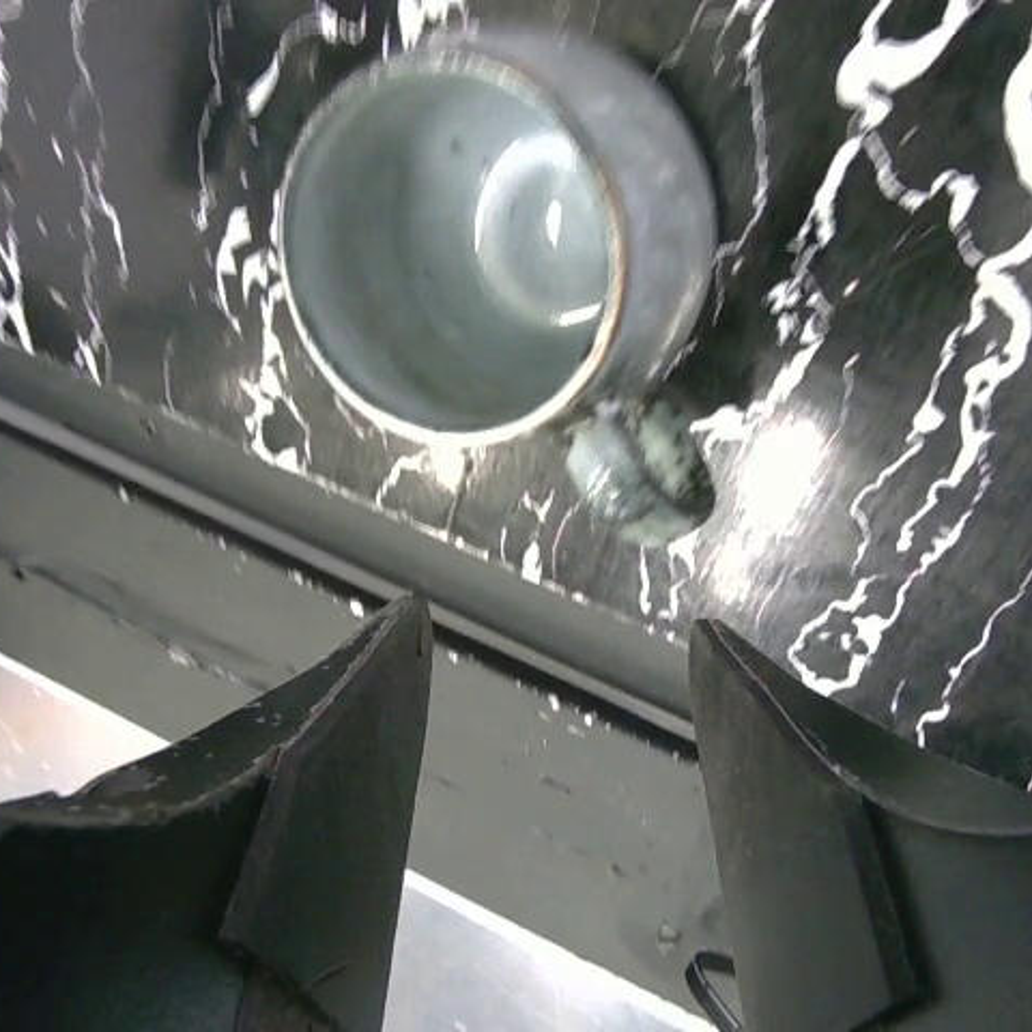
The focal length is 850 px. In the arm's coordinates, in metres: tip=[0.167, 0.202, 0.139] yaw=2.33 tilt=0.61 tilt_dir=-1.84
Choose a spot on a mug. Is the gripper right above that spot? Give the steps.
Mug: pixel (497, 216)
Spot straight below the gripper: (630, 533)
Error right in the picture ≈ -0.063 m
Error up in the picture ≈ 0.071 m
Picture right, in the arm's axes = (cos(yaw), sin(yaw)) = (cos(2.33), sin(2.33)) = (-0.688, 0.725)
Picture up, in the arm's axes = (-sin(yaw), cos(yaw)) = (-0.725, -0.688)
Move = error right * picture right + error up * picture up = -0.063 * (-0.688, 0.725) + 0.071 * (-0.725, -0.688) = (-0.008, -0.095) m
Goal = tip + move = (0.167, 0.202) + (-0.008, -0.095) = (0.159, 0.107) m
Distance to move = sqrt((-0.008)^2 + (-0.095)^2) = 0.095 m
Lined up (within 0.02 m)? 0.095 >= 0.02, so no
